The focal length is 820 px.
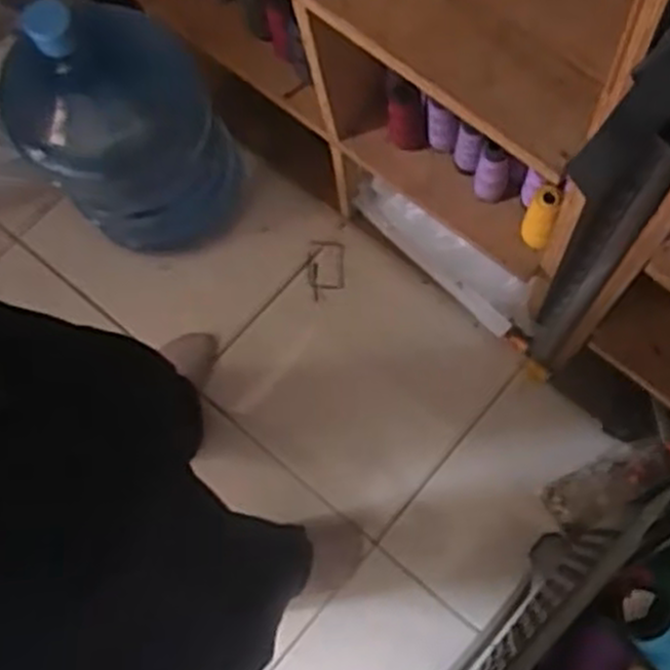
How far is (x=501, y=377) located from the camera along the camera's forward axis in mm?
1348

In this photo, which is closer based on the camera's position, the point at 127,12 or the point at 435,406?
the point at 127,12

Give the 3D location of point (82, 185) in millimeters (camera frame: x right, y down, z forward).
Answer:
(-331, -203, 1209)

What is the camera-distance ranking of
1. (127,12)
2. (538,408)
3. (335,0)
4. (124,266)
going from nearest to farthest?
(335,0), (127,12), (538,408), (124,266)

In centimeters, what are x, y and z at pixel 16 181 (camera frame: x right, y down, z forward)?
(-47.7, -23.8, 139.8)

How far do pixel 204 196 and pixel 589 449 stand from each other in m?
0.715

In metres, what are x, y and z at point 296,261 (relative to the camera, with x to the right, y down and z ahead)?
(-0.059, -0.126, 1.447)

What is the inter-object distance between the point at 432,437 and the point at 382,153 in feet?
1.635

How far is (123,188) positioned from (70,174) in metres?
0.067

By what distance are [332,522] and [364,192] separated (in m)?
0.524

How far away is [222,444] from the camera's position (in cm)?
141.7

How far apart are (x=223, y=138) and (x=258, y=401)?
0.443 metres

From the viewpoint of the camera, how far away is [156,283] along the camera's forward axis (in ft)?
4.878

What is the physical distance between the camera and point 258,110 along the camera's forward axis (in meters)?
1.390

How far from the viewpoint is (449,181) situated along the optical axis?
3.582ft

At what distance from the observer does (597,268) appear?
1.054 meters

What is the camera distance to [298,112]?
1.152 m

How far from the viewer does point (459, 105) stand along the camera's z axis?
2.557 ft

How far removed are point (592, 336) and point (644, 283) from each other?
0.319ft

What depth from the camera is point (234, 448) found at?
1.413 meters

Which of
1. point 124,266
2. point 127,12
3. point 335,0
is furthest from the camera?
point 124,266

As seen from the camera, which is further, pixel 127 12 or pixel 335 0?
pixel 127 12

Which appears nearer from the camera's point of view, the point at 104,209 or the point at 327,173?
the point at 104,209
